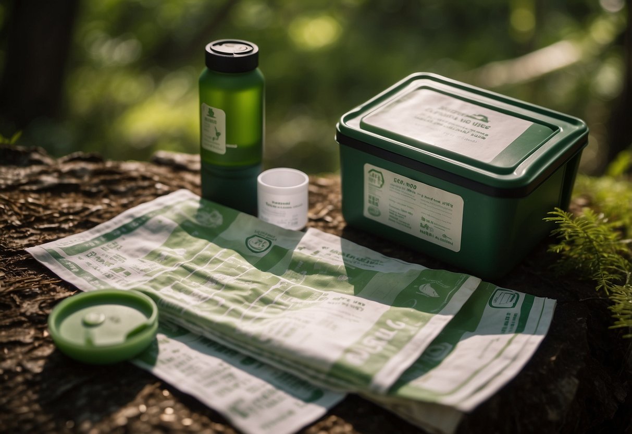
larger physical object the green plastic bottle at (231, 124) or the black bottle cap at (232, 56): the green plastic bottle
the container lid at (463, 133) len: 25.7 cm
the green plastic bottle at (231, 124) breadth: 7.2 cm
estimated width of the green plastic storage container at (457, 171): 25.0 cm
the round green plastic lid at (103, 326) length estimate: 10.0 cm
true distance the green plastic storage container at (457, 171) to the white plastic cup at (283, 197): 21.5 cm
